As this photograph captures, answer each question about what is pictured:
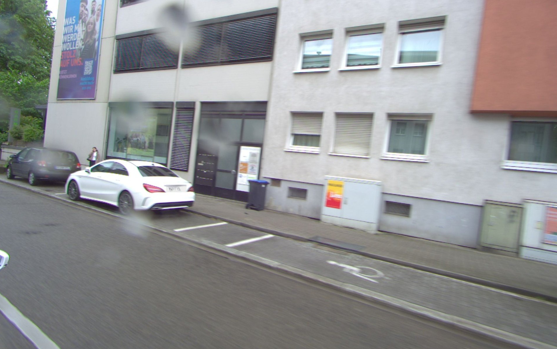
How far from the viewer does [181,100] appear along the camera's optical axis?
44.0 ft

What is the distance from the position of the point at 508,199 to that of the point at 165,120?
17.4 meters

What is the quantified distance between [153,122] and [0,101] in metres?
21.0

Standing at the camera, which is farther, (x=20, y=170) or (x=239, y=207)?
(x=20, y=170)

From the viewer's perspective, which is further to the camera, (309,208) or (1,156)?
(1,156)

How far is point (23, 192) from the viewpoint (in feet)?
31.8

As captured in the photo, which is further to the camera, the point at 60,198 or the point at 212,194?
the point at 212,194

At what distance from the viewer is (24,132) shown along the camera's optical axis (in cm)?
1972

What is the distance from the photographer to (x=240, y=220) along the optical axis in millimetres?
8090

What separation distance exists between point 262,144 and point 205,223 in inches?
181

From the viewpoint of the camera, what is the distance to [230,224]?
25.6 feet

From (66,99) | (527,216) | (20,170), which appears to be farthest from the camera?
(66,99)

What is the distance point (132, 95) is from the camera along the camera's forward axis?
15.0 metres

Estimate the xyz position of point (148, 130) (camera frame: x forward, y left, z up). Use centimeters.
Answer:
(1471, 660, 211)

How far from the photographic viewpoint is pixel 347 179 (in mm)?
8993

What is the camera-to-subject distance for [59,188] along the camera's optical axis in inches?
444

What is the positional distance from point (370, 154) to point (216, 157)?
250 inches

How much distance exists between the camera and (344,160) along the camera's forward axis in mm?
9632

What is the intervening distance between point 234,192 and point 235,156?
4.65 ft

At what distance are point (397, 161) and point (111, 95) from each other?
591 inches

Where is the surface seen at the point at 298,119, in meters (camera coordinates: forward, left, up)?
(10.76, -0.76, 1.96)

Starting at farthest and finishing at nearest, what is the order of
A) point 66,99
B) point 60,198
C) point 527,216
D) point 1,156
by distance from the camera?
point 1,156
point 66,99
point 60,198
point 527,216

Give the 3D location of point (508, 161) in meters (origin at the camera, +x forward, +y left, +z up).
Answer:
(7.91, -6.31, 0.36)
